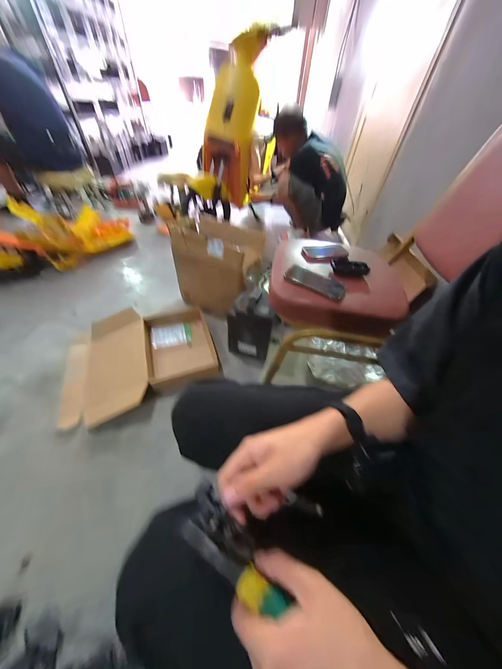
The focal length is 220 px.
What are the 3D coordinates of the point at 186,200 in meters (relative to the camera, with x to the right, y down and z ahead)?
(-0.619, -1.281, 2.113)

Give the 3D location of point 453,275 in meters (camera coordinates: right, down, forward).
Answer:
(0.631, -0.185, 0.688)

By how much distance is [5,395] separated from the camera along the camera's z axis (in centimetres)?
88.9

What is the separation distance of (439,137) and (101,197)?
269.7cm

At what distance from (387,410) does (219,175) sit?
5.888 ft

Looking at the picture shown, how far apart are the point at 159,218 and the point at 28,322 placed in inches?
64.87

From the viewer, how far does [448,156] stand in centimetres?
130.4

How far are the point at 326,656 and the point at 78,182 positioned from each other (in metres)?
2.80

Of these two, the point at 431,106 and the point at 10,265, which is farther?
the point at 10,265

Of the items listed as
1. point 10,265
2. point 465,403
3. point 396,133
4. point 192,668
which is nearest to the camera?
point 192,668

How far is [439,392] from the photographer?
323mm

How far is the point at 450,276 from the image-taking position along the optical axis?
0.69 meters

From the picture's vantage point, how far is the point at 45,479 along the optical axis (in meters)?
0.70

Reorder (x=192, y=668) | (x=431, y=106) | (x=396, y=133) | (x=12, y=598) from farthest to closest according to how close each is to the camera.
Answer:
(x=396, y=133)
(x=431, y=106)
(x=12, y=598)
(x=192, y=668)

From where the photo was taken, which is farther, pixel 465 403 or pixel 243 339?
pixel 243 339

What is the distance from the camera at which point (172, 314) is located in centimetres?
109.0

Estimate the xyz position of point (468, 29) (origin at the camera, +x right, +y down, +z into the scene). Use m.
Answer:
(0.891, -1.250, 0.904)

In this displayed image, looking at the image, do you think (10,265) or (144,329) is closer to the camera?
(144,329)

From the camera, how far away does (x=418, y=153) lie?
49.62 inches

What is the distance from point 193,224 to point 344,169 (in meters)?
1.28

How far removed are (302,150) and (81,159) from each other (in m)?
1.63

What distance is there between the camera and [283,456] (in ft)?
0.74

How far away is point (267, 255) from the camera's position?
1.34 meters
